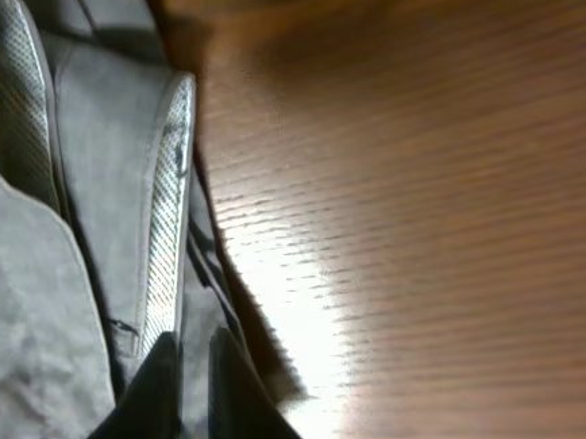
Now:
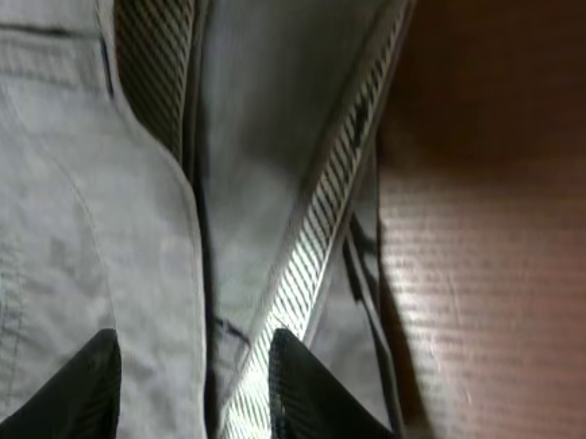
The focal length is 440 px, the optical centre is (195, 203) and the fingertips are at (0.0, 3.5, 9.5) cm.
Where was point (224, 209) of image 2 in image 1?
[96, 236]
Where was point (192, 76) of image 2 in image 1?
[53, 145]
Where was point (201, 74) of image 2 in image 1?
[60, 144]
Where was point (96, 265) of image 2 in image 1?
[11, 297]
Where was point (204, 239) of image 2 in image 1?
[87, 261]
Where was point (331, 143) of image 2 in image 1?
[162, 178]
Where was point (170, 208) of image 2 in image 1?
[57, 242]
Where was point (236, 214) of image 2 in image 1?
[106, 237]
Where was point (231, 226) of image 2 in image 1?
[105, 247]
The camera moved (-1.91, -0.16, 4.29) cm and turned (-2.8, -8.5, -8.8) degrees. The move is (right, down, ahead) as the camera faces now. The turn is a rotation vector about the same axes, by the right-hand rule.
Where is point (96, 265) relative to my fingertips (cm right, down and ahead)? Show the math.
Same point in image 1: (11, 297)
Lens distortion: small
With the camera's turn undone = (11, 297) rotated by (2.8, 8.5, 8.8) degrees = (75, 248)
Shift in x = 75 − 96 = -21 px
Pixels from centre = 75 − 195 = -120 px
Depth = (focal length × move right − pixels from centre × move ahead) / shift = (440 × (-1.91) − (-120) × 4.29) / (-21) = (-840.4 − (-514.8)) / (-21) = -325.6 / (-21) = 15.5 cm
Right of the camera = (x − centre x) × depth / focal length = (96 − 195) × 15.5 / 440 = -3.5 cm
Down from the camera = (y − centre y) × depth / focal length = (265 − 203) × 15.5 / 440 = 2.2 cm
From the fingertips = (right, down, depth) − fingertips = (-3.5, 2.2, 15.5) − (0.0, 3.5, 9.5) = (-3.5, -1.3, 6.0) cm
Would closing now pinch that exact spot? no
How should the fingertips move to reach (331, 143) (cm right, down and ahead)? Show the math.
Same point in image 1: (162, 178)
Lens distortion: small
With the camera's turn undone = (162, 178) rotated by (2.8, 8.5, 8.8) degrees = (233, 157)
Shift in x = 233 − 331 = -98 px
Pixels from centre = 233 − 195 = 38 px
Depth = (focal length × move right − pixels from centre × move ahead) / shift = (440 × (-1.91) − 38 × 4.29) / (-98) = (-840.4 − 163.02) / (-98) = -1003.42 / (-98) = 10.2 cm
Right of the camera = (x − centre x) × depth / focal length = (331 − 195) × 10.2 / 440 = 3.2 cm
Down from the camera = (y − centre y) × depth / focal length = (143 − 203) × 10.2 / 440 = -1.4 cm
From the fingertips = (right, down, depth) − fingertips = (3.2, -1.4, 10.2) − (0.0, 3.5, 9.5) = (3.2, -4.9, 0.7) cm
Would closing now pinch that exact spot? no
